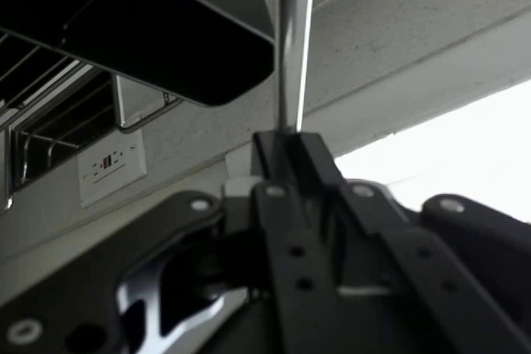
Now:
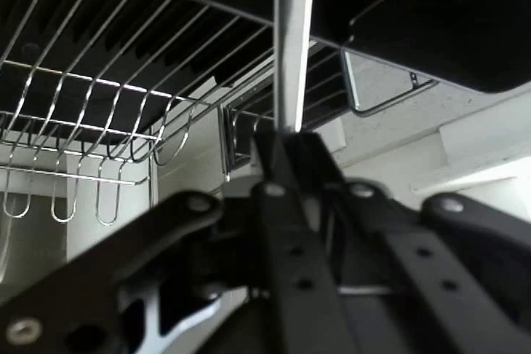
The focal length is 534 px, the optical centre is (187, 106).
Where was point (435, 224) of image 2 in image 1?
on the gripper
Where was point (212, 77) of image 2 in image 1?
[1, 98]
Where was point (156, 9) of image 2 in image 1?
out of view
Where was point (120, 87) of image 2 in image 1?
out of view
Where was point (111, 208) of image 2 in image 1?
out of view
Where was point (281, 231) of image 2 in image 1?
on the gripper
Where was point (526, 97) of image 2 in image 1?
hidden
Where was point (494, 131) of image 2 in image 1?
hidden
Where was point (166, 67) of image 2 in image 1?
out of view
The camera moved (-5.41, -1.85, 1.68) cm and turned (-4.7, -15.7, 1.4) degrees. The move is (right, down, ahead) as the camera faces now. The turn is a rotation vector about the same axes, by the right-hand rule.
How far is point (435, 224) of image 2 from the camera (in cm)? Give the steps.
Same point in image 1: it moves with the camera, so can't triangulate
Depth ~ 11.5 cm
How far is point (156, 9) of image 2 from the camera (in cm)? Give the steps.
Same point in image 1: out of view, so can't triangulate
Depth ~ 34.8 cm
